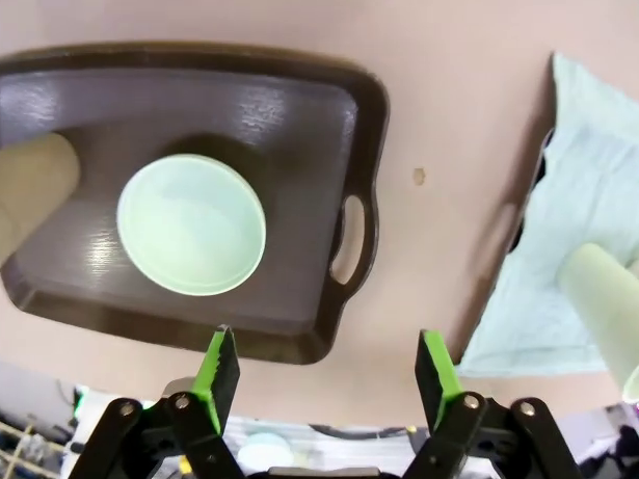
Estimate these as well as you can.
1. Along the viewing direction, how far away is point column 398, row 37? In centimeters, please. Number only.
25.5
2. Point column 543, row 174 — depth? In centimeters, please. Number only.
28.5
3. distance from camera to point column 485, row 72? In centimeters, please. Number only.
26.5
4. From where this photo was taken, how far away is point column 140, row 240? In centimeters, please. Number only.
27.3
